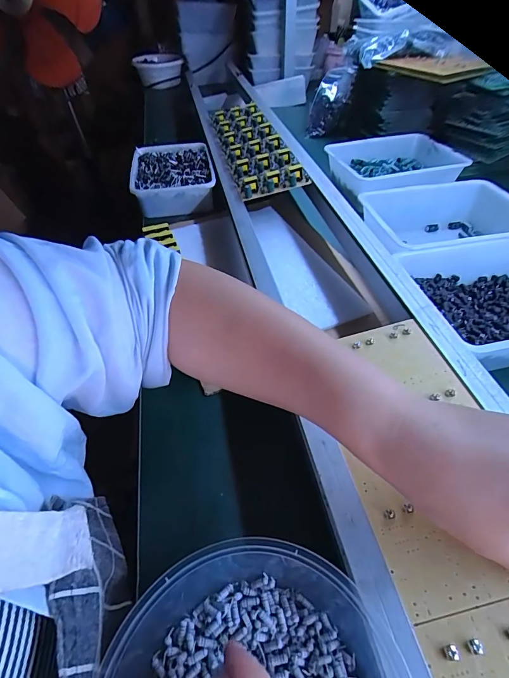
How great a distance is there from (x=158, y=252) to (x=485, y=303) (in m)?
0.397

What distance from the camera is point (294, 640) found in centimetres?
20.0

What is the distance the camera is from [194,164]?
671 mm

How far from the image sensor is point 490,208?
546mm

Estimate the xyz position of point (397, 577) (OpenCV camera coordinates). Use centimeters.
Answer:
(8.4, 13.9, 20.9)

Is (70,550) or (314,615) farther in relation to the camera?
(314,615)

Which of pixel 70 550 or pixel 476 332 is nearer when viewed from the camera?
pixel 70 550

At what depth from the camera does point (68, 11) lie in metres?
1.010

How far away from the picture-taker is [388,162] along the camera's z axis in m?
0.690

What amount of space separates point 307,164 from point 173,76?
3.238ft

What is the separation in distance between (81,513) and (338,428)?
0.484 ft

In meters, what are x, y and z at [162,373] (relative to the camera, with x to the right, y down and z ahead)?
(-0.067, 0.025, 0.259)

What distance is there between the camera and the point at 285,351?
0.686 ft

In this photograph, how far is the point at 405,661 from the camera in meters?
0.184

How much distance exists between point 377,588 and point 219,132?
78.1 centimetres

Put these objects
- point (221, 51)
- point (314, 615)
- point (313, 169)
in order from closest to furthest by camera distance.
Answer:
point (314, 615) < point (313, 169) < point (221, 51)

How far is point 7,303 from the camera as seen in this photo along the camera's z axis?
0.176 m

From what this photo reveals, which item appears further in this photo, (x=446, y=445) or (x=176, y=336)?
(x=176, y=336)

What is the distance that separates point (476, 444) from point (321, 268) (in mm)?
348

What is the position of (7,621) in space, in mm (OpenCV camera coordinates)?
(-109, 125, 159)

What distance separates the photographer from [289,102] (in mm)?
1098

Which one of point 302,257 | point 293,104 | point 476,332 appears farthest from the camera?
point 293,104

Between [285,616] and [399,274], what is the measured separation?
1.021ft
